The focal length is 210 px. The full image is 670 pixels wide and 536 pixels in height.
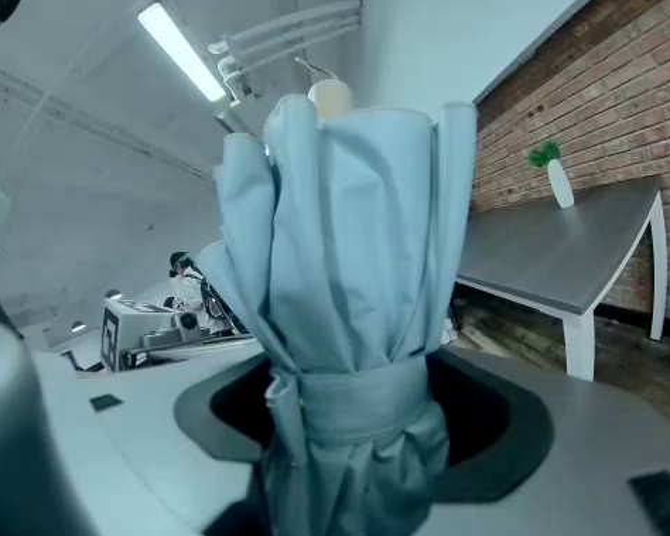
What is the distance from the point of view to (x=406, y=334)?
0.068 metres

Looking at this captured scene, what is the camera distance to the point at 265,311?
2.90 inches

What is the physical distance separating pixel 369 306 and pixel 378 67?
240.4cm

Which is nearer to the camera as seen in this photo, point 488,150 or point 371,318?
point 371,318

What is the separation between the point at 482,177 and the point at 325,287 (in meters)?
1.745

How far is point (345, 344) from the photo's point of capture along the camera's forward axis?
0.069m

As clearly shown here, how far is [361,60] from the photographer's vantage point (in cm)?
166.2

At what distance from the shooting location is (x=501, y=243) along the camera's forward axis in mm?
699

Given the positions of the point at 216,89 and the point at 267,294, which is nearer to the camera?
the point at 267,294

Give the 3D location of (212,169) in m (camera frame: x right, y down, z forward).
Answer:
(-2.576, -1.964, 3.892)

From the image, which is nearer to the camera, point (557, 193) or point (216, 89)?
point (557, 193)

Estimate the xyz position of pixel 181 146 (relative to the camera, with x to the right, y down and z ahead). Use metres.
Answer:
(-2.570, -1.887, 2.823)

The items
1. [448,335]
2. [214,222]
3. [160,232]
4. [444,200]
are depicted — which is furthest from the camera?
[214,222]

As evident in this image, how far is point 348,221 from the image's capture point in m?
0.066

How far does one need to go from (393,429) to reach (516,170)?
151.9cm

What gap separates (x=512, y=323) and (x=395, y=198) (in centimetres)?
172.9

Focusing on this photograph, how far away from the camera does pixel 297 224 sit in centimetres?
6.3

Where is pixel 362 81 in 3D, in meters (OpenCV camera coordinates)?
(0.269, -2.142, 1.918)

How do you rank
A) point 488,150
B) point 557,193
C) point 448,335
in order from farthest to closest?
point 448,335 → point 488,150 → point 557,193

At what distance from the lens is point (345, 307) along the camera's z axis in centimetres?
7.1

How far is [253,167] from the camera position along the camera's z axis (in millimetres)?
62

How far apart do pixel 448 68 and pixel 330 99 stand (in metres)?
1.473
